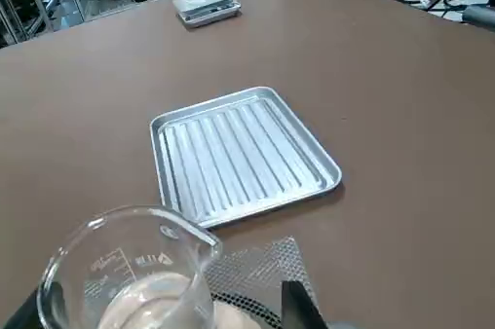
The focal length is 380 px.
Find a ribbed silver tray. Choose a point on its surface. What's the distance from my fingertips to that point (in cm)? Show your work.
Where the fingertips would meet: at (174, 283), depth ≈ 15.6 cm
Ribbed silver tray: at (236, 155), depth ≈ 48.2 cm
Forward = object depth - fingertip depth = 48.2 - 15.6 = 32.6 cm
Right of the fingertips ≈ 6.1 cm
Down from the fingertips ≈ -5.0 cm
Distance = √(forward² + right² + down²) = √(32.6² + 6.1² + (-5.0)²) = 33.5 cm
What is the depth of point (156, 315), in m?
0.146
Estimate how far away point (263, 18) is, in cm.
89.7
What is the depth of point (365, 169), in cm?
41.9
